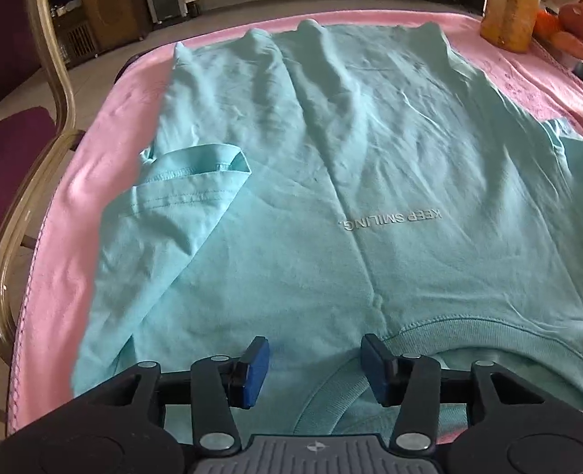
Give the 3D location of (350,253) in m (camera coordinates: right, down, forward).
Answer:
(0.034, 0.010, 0.189)

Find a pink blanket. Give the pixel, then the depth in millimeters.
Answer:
[103, 134], 317 millimeters

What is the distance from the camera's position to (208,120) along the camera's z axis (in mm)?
289

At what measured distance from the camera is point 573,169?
20.4 centimetres

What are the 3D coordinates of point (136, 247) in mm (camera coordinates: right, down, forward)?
(-100, 5, 200)

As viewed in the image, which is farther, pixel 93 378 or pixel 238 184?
pixel 238 184

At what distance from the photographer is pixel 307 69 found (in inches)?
13.08

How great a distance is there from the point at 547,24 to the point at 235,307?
2.033 ft

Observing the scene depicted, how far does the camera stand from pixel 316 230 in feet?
0.66

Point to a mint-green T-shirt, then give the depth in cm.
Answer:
(358, 181), 22.2 cm

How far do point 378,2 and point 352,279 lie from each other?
225.1cm

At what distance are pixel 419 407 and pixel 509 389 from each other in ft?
0.10

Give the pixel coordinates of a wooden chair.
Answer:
(21, 162)

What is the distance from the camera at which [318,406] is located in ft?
0.46

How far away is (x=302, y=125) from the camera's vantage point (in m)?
0.27

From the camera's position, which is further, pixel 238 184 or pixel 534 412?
pixel 238 184

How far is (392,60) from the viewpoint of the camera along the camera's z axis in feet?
1.10

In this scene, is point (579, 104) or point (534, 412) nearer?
point (534, 412)

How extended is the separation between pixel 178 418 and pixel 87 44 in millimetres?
2454

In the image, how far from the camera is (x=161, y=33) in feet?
5.77
